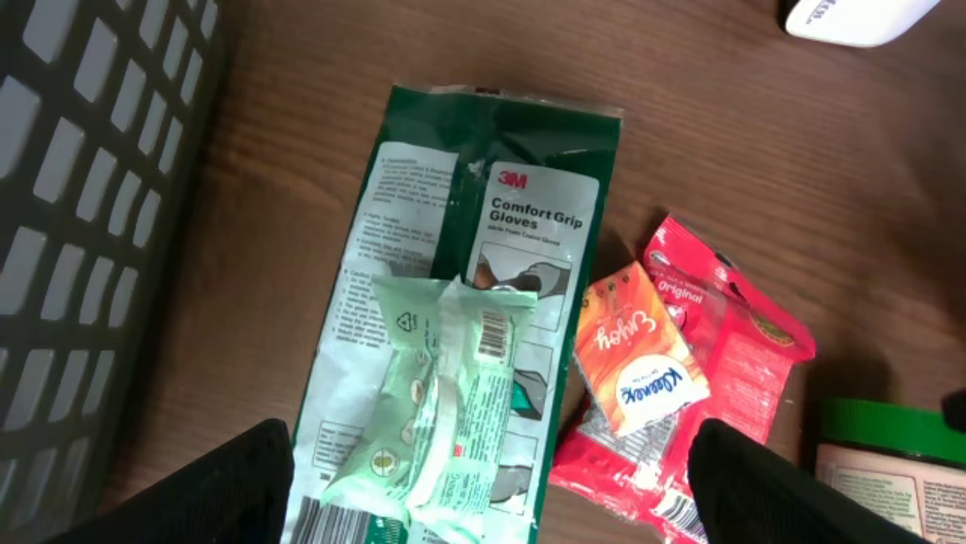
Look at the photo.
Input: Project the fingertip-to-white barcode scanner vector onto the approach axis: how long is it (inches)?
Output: Still 12.0 inches.
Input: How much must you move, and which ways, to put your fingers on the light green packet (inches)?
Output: Go 1.2 inches to the left, 4.1 inches down and 3.3 inches forward.
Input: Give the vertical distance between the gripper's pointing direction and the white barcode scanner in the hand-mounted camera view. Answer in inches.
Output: Go 3.1 inches up.
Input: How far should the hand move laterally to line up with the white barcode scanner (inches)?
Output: About 10.1 inches to the right, I think.
